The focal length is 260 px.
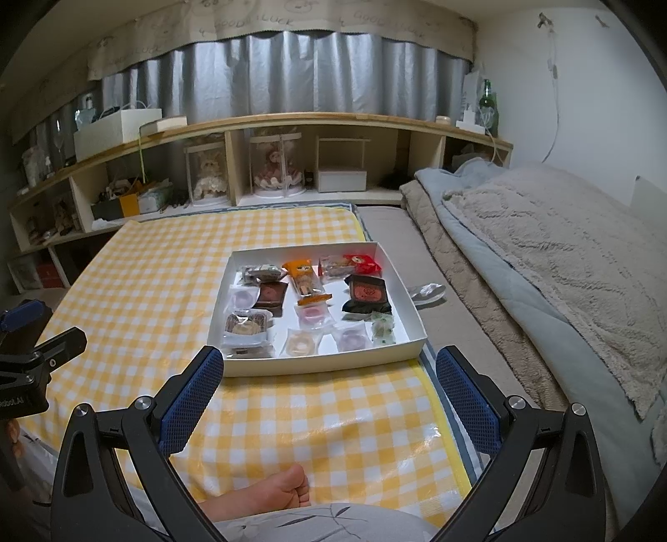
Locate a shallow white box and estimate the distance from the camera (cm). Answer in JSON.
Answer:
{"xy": [321, 365], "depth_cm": 33.1}

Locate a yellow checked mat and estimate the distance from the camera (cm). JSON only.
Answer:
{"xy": [166, 292], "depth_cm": 45.4}

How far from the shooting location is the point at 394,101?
3.234 ft

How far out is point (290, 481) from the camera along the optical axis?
0.20m

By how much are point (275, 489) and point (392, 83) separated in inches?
54.65

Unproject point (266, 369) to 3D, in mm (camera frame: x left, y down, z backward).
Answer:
(84, 129, -323)

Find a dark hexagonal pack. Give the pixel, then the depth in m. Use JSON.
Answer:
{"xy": [368, 294], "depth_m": 0.438}

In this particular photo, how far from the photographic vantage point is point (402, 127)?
0.68 m

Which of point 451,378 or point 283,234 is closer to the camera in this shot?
point 451,378

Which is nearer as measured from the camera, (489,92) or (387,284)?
(387,284)

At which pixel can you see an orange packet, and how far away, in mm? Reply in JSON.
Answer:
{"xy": [302, 277], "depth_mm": 478}

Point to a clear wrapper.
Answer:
(425, 292)

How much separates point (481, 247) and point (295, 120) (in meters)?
0.59

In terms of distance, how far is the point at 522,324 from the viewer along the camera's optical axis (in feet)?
1.09

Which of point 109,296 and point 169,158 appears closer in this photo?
point 109,296

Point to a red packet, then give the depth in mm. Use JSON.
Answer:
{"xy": [362, 264], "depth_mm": 515}

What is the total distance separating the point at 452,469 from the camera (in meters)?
0.21

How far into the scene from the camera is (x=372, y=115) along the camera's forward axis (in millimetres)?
654

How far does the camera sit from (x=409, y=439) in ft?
0.82

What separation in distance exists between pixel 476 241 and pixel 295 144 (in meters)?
0.64

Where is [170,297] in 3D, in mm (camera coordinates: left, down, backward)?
(317, 47, -443)

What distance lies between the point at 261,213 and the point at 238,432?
23.08 inches

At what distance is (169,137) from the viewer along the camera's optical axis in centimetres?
58.2
